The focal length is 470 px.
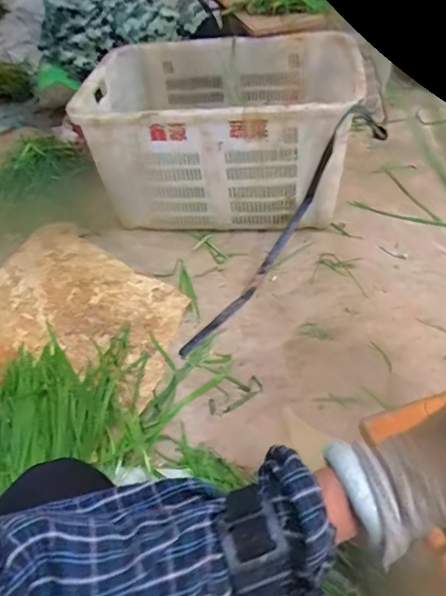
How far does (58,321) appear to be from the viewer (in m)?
1.01

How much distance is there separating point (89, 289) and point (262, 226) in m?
0.45

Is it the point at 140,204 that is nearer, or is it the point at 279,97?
the point at 140,204

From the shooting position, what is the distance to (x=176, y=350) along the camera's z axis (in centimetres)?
98.7

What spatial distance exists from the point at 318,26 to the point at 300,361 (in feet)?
3.09

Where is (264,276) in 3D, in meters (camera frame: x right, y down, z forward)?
(0.098, -0.049, 1.106)

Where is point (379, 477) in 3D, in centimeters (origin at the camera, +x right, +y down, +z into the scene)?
(9.0, 10.3, 27.3)

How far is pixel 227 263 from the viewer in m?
1.14

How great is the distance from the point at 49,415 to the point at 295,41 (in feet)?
3.79

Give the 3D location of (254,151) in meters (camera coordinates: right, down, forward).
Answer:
(0.070, -0.326, 1.058)

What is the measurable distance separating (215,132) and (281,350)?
485mm

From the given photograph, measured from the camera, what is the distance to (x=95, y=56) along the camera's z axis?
127.7 centimetres

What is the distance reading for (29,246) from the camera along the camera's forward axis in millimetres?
1064

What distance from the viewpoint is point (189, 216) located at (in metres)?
1.18

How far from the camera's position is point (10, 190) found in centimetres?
124.3

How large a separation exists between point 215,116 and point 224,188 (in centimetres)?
18.3

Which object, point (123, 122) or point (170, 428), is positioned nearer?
point (170, 428)

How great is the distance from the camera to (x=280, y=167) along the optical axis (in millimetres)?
1080

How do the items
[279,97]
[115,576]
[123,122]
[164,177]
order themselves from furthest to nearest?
[279,97] → [164,177] → [123,122] → [115,576]

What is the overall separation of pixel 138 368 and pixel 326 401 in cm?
38.2

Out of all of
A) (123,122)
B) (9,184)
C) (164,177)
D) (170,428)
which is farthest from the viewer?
(9,184)

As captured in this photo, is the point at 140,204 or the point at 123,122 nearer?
the point at 123,122

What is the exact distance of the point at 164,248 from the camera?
1.20 meters
